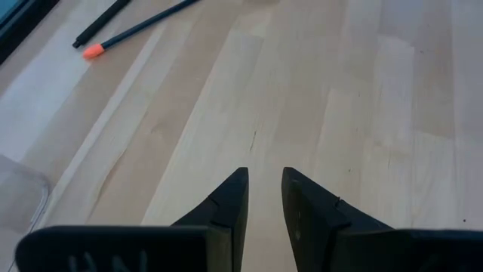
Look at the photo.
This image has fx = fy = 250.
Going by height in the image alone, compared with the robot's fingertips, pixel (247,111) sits higher.
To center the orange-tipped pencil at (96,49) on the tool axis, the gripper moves 190 millimetres left and 56 millimetres up.
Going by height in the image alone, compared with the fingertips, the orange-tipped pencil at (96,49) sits higher.
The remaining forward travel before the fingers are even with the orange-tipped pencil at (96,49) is 216 millimetres.
